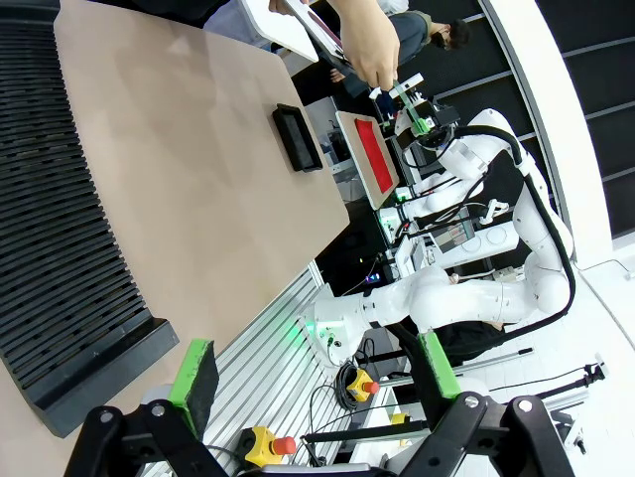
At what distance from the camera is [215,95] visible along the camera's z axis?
0.661 m

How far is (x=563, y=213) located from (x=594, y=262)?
0.872m

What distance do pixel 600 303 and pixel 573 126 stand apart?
225.4 centimetres

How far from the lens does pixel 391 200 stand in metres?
2.545

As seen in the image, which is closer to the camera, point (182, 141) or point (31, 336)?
point (31, 336)

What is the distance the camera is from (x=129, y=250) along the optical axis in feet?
1.295

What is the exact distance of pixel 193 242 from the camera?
50.5 centimetres

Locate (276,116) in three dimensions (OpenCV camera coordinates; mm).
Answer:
(-103, -322, 871)

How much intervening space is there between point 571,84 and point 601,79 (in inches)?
20.33

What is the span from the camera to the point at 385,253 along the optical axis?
2079 mm

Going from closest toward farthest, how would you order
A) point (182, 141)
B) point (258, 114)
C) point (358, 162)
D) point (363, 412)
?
point (182, 141), point (258, 114), point (363, 412), point (358, 162)

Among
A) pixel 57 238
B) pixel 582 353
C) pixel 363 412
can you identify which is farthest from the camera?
pixel 582 353

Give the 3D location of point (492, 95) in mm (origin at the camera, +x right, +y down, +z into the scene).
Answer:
(2292, -1929, 4031)

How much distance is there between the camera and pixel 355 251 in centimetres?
223.8

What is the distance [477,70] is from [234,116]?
444.7 cm

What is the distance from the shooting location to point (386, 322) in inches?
38.99

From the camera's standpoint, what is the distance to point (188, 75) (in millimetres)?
596

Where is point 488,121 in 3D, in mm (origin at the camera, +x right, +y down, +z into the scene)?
(387, -275, 716)

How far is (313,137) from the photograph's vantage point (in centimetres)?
106.5

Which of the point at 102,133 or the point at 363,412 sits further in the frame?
the point at 363,412

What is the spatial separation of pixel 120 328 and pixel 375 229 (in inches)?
71.79

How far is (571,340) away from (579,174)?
7.488 ft

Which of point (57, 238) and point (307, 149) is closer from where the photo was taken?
point (57, 238)
